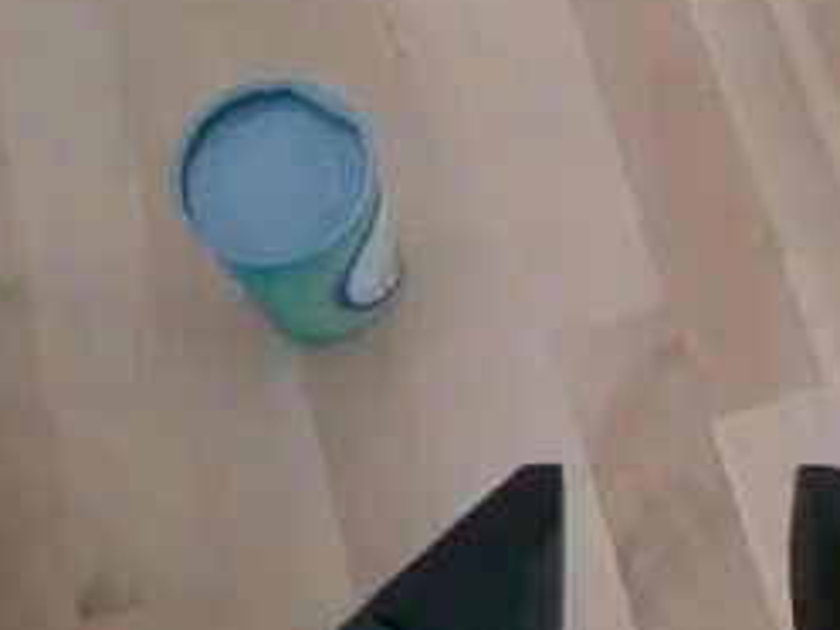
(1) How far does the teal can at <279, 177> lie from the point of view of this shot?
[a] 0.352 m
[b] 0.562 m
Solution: [a]
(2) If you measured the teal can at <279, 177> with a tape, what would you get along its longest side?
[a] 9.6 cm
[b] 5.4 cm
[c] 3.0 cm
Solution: [a]
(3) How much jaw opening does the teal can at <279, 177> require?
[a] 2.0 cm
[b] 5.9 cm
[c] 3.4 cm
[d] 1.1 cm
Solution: [b]
